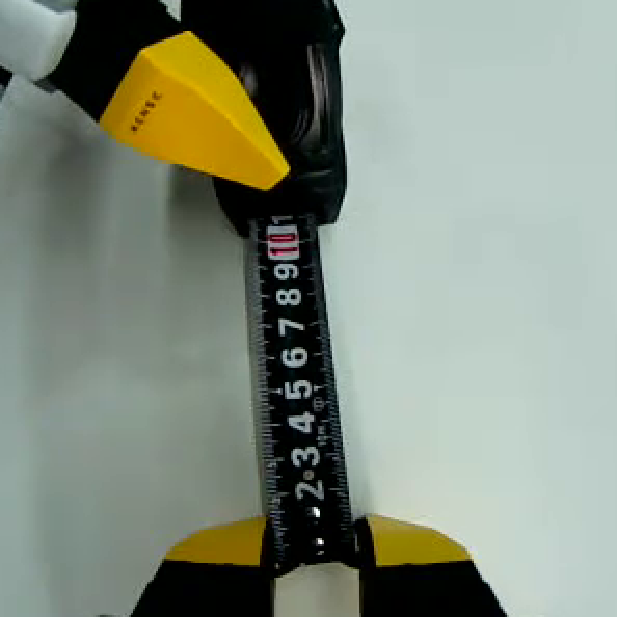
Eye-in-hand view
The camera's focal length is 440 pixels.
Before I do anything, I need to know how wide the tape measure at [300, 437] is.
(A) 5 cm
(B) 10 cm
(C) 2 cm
C
